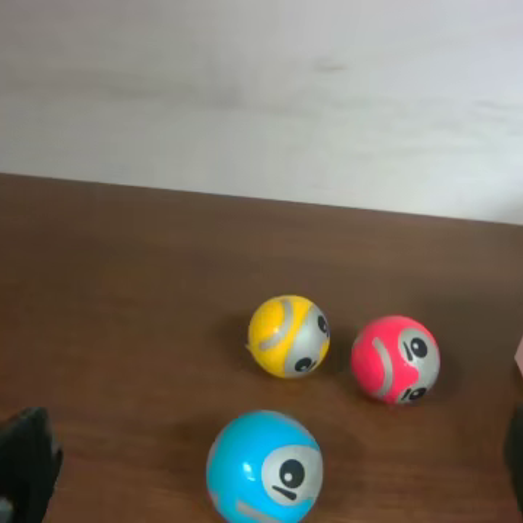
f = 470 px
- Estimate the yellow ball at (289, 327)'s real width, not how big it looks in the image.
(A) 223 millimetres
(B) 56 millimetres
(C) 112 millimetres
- B
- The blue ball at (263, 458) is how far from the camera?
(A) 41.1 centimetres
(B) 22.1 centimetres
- B
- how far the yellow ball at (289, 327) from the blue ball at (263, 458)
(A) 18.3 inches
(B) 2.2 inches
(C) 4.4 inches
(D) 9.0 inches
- C
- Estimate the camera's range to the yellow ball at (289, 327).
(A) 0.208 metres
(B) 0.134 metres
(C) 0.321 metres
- C
